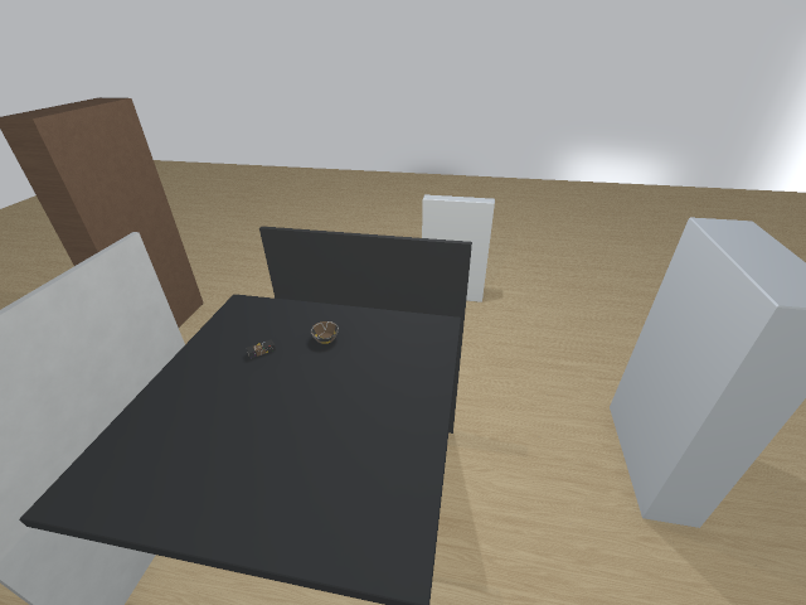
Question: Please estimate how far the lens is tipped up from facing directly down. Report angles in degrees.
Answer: 55 degrees

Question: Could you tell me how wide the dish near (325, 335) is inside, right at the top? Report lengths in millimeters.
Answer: 75 millimetres

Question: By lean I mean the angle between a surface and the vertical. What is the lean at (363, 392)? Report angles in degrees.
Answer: 90 degrees

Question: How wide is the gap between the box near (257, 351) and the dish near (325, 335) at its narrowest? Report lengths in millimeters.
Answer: 101 millimetres

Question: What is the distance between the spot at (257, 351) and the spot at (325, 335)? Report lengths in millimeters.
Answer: 188 millimetres

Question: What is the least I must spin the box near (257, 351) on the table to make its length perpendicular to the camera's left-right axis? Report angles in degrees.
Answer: 60 degrees

